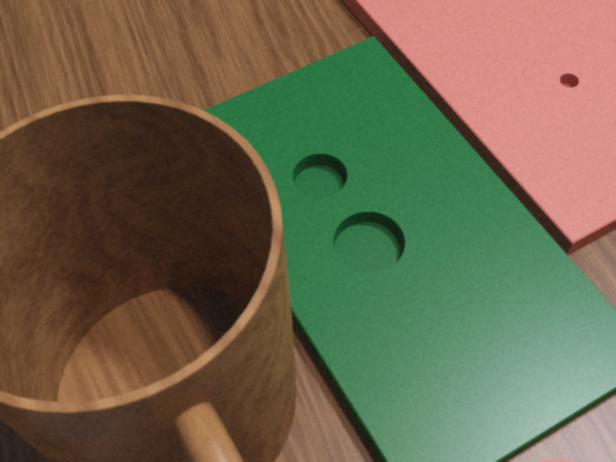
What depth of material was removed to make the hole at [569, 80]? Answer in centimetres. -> 0.6
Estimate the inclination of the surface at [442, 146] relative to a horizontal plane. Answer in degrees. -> 0
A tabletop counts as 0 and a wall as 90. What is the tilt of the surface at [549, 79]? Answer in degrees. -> 0
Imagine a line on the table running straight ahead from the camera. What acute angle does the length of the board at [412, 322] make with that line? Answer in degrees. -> 27
